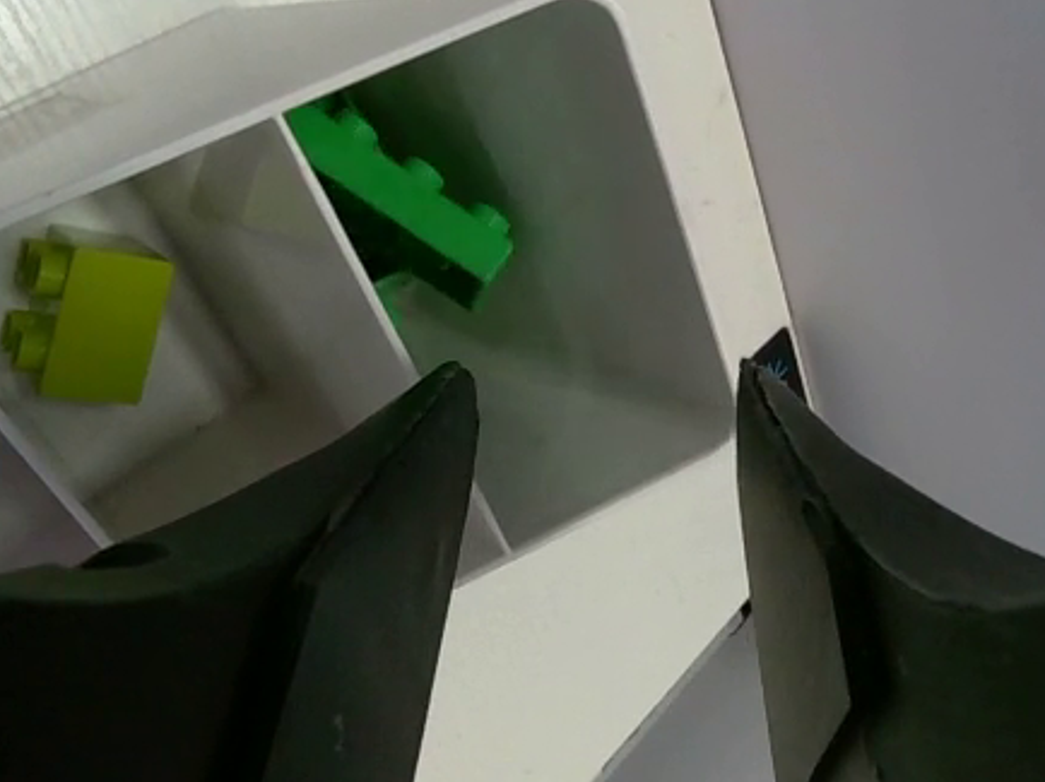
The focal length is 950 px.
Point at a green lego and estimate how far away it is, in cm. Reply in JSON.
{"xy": [99, 287], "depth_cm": 19.2}
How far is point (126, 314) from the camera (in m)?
0.20
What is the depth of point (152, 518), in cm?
21.7
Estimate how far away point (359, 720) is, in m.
0.09
